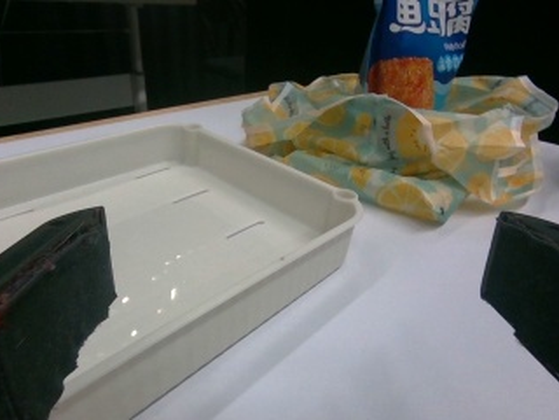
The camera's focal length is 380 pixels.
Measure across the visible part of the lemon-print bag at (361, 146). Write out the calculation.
Physical size ≈ 26.1 cm
Edges: (246, 144), (536, 150)
Size in pixels = sqrt((536 - 246)^2 + (150 - 144)^2) = 290 px
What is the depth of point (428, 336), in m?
0.195
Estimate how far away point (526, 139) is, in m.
0.321
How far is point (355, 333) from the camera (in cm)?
19.4
